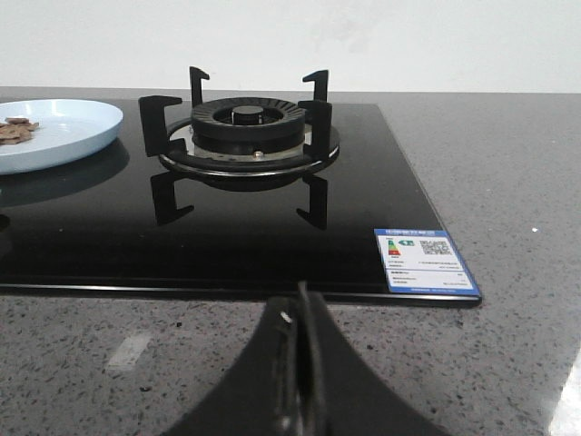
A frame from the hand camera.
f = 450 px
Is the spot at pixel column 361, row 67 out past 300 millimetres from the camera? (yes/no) yes
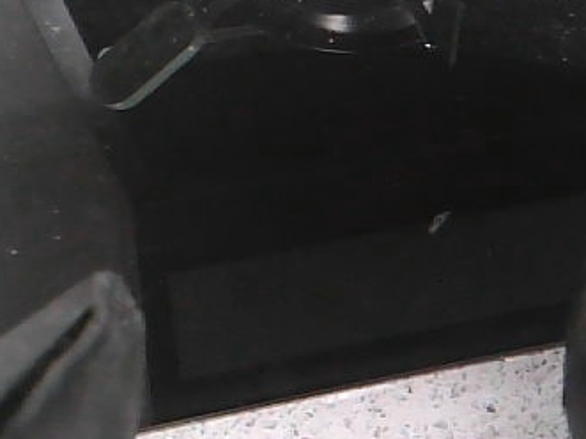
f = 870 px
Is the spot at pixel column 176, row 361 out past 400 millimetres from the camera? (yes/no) no
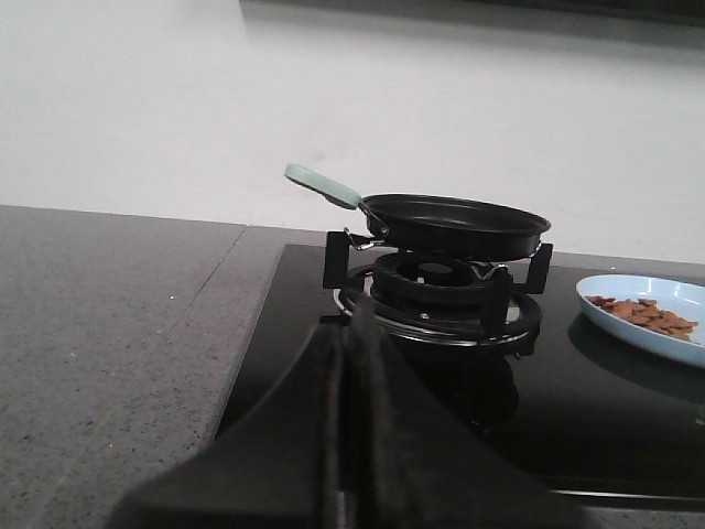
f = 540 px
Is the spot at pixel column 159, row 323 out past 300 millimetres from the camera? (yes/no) yes
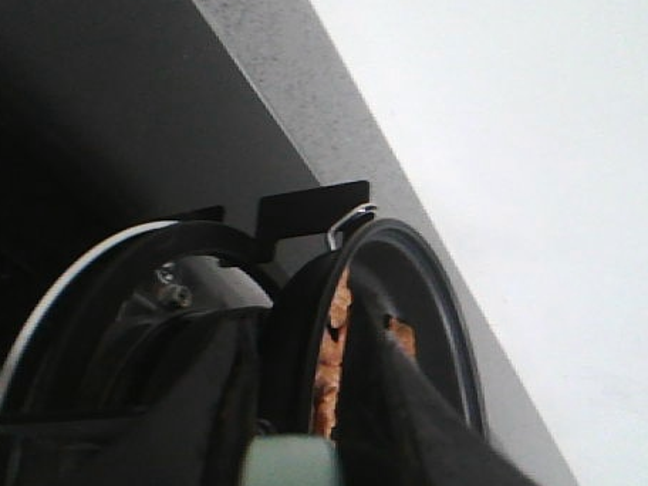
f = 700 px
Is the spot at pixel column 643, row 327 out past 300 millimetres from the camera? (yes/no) yes
